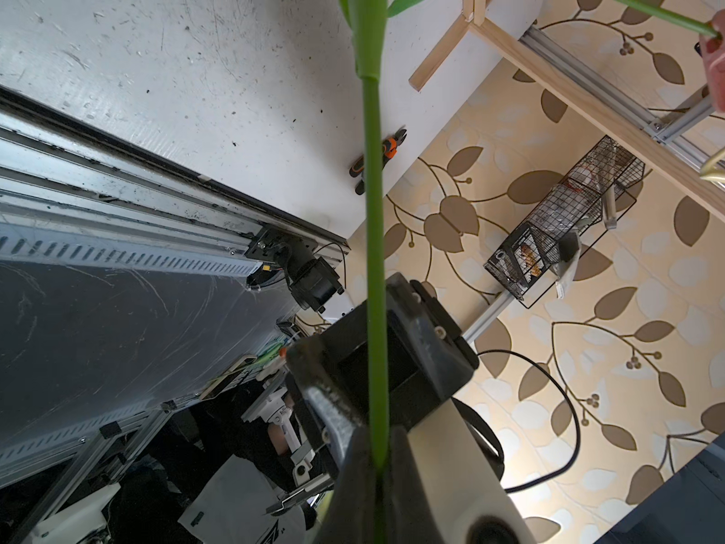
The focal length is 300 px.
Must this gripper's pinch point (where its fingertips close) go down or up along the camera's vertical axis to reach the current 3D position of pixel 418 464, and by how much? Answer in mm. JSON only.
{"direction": "down", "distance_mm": 33}

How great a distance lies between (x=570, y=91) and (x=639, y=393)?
67.9cm

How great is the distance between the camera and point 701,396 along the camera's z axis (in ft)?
2.146

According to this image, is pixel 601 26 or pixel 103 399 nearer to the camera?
pixel 103 399

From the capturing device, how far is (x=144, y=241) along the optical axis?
0.380m

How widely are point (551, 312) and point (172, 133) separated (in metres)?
0.836

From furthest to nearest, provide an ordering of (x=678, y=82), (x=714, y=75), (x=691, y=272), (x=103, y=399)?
(x=691, y=272) > (x=678, y=82) > (x=103, y=399) > (x=714, y=75)

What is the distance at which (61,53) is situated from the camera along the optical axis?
227mm

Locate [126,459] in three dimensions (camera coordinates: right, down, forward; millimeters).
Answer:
(-549, 409, 743)

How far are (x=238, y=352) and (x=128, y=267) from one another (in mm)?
497

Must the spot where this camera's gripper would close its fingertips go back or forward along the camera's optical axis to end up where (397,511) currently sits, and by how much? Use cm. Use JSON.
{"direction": "back", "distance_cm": 3.4}

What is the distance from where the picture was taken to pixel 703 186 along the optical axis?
38.7 cm

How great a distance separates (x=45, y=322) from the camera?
0.363 meters

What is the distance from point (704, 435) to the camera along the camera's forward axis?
64.8 cm

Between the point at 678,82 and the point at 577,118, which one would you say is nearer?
the point at 678,82

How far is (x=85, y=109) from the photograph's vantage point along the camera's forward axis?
259mm

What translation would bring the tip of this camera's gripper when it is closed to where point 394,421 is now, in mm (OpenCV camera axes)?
(11, 20, 56)

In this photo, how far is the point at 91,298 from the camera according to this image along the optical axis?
1.258ft

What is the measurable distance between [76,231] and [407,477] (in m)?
0.391

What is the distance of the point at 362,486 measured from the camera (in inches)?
2.71

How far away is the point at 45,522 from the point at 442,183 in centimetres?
114.0

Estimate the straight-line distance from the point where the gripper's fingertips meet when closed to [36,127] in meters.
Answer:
0.331

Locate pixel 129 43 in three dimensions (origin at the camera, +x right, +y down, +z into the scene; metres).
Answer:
(-0.181, -0.168, 0.248)

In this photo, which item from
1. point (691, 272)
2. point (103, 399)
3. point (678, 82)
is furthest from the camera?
point (691, 272)

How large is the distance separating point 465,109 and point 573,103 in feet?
1.475

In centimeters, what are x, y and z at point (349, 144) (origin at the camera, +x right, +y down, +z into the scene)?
(-2.1, -21.2, 54.3)

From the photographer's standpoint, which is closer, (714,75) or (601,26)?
(714,75)
